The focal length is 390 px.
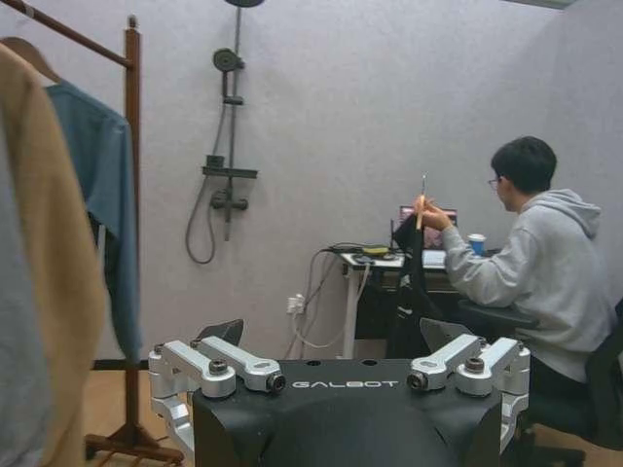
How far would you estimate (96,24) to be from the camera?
1.826 m

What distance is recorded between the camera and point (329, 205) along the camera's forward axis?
2113mm

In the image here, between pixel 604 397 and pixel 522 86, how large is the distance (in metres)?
1.789

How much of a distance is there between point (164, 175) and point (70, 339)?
1.450 meters

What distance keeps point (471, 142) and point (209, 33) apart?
5.016 ft

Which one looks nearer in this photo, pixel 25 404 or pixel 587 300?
pixel 25 404

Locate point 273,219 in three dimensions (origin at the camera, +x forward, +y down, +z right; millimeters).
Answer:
(2076, -107, -217)

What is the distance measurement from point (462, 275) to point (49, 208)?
1080mm

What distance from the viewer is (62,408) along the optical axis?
62.9cm

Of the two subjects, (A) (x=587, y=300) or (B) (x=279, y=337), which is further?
(B) (x=279, y=337)

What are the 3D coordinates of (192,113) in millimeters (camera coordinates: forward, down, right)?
(1944, -642, -616)

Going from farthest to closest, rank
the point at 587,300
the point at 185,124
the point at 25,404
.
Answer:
the point at 185,124 → the point at 587,300 → the point at 25,404

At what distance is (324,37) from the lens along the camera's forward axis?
199.0 centimetres

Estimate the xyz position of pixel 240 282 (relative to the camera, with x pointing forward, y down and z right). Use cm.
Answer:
(209.4, 23.7, -39.4)

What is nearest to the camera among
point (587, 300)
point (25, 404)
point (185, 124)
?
point (25, 404)

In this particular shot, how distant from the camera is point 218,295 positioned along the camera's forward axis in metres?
2.086

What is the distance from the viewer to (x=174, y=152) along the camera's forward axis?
195.5 centimetres

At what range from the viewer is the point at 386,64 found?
2.056 metres

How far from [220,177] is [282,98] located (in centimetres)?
52.5

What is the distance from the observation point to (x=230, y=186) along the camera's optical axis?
77.09 inches

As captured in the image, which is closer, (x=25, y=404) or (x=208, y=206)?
(x=25, y=404)

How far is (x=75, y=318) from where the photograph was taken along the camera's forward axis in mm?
652

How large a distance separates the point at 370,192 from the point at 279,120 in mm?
625
